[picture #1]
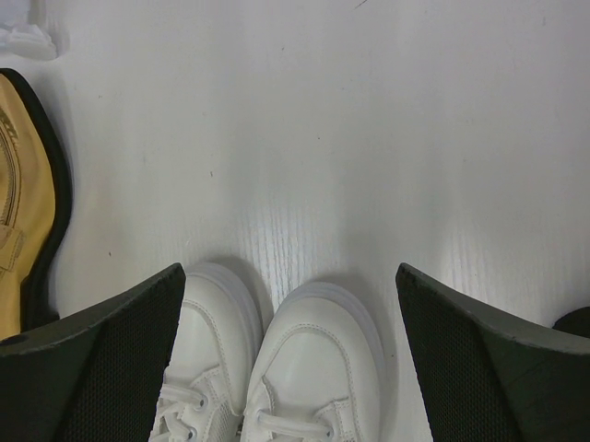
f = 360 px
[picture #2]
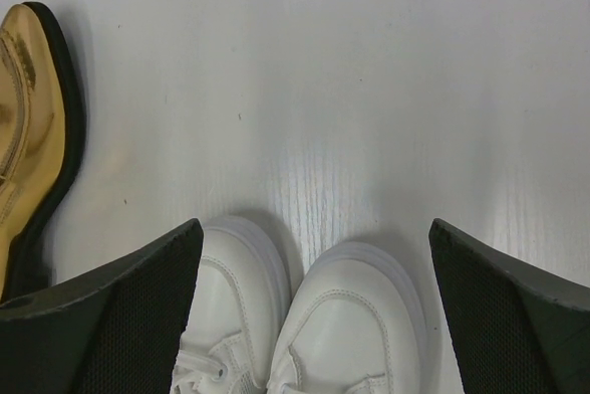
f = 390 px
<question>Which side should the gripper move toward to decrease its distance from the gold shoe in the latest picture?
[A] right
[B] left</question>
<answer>B</answer>
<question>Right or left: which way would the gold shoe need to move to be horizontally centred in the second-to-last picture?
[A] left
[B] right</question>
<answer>B</answer>
